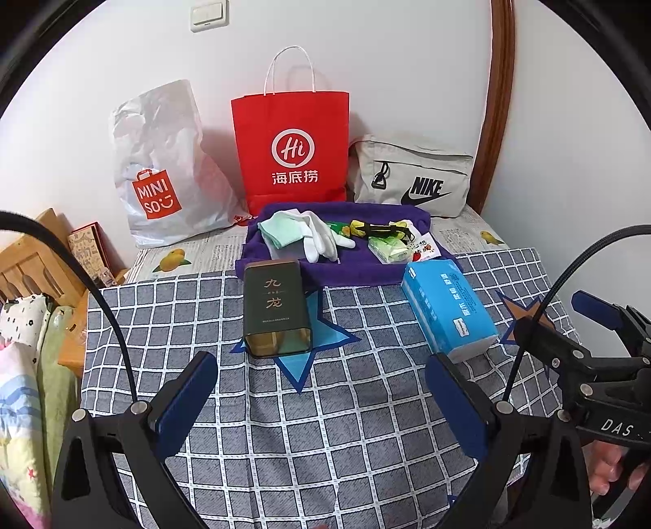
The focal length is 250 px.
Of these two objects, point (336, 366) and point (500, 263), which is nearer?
point (336, 366)

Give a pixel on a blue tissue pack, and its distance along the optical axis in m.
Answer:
(448, 309), 0.298 m

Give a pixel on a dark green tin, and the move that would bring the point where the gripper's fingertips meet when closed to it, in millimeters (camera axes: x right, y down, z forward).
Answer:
(277, 307), offset (-52, -5, 163)

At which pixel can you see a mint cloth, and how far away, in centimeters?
(283, 230), 42.6 centimeters

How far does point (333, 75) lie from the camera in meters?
0.446

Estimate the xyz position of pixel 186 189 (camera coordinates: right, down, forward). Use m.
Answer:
(-0.245, -0.171, 0.384)

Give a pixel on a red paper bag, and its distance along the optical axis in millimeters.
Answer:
(291, 151), 448 millimeters

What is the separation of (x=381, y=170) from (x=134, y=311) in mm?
571

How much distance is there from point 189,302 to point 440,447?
0.411m

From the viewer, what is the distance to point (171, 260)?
0.441 meters

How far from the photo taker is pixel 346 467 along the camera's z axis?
0.709ft

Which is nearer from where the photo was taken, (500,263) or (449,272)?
(449,272)

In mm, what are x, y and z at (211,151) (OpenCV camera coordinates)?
(-280, -335, 532)

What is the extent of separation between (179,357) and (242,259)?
0.577 feet

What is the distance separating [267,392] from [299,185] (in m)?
0.411

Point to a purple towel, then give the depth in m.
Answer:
[358,273], 0.383 m

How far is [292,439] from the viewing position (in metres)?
0.239

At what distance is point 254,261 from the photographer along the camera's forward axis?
361 millimetres

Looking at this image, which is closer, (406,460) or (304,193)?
(406,460)

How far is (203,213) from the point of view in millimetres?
446

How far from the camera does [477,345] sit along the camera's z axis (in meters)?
0.276

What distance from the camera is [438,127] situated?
1.874 ft

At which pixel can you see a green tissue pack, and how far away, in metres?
(389, 250), 0.419 metres
